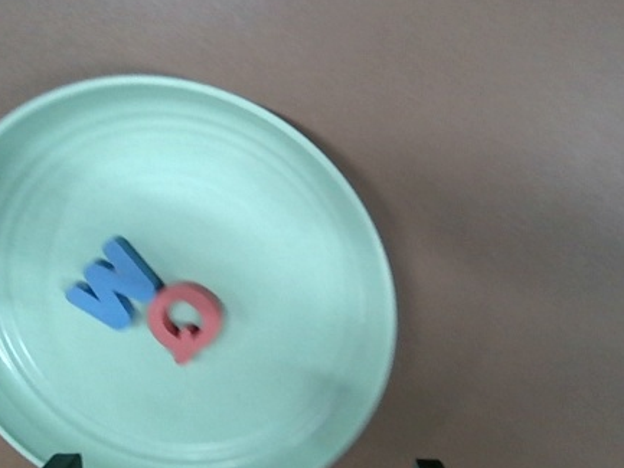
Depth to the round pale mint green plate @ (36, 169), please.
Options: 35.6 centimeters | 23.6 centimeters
23.6 centimeters

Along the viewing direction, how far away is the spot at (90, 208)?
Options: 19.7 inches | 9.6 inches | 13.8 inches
9.6 inches

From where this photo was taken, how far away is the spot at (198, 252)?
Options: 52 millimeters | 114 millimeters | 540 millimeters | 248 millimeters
248 millimeters

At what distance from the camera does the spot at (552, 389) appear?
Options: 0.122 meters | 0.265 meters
0.265 meters

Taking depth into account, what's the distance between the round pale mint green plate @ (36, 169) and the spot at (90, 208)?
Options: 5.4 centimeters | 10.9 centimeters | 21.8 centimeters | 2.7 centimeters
2.7 centimeters

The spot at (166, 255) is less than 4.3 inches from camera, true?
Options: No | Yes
No

